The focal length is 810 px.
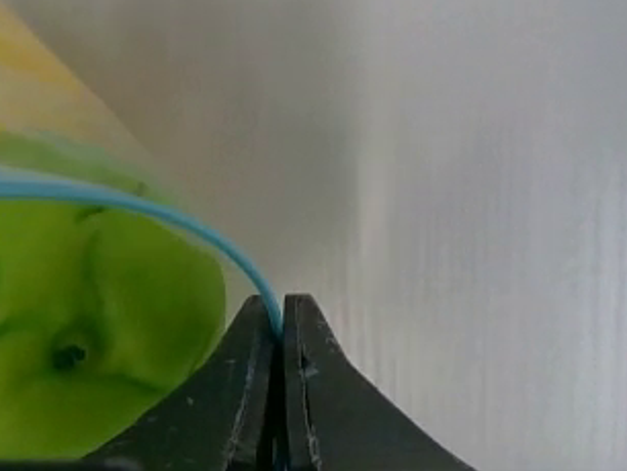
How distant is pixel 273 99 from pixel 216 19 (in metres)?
0.030

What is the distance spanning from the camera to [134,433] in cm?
8.5

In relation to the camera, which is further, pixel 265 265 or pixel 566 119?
pixel 265 265

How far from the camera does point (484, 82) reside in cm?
22.8

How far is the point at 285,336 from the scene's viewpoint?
122mm

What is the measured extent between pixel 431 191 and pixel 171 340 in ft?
0.379

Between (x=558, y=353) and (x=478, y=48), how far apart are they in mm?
91

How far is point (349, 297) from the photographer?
24.4 centimetres

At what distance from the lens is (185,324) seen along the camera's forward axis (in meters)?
0.142

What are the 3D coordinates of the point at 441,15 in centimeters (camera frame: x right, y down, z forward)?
(3.7, -6.3, 22.8)

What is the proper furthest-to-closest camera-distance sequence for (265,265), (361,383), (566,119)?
1. (265,265)
2. (566,119)
3. (361,383)

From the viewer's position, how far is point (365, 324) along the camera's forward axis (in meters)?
0.244

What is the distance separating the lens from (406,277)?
24.0 cm

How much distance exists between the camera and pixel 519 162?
0.751 feet

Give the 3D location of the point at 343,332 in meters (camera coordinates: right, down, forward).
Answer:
(0.009, 0.029, 0.245)

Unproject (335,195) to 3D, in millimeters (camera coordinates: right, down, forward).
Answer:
(6, -12, 240)

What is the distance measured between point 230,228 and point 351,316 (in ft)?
0.150

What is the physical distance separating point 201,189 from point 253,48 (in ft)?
0.151

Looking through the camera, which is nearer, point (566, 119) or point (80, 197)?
point (80, 197)

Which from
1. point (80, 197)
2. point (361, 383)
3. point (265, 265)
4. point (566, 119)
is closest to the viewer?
point (361, 383)

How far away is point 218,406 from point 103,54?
0.181m

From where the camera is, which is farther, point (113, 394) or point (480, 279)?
point (480, 279)

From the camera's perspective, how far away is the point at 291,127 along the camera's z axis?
24.0cm
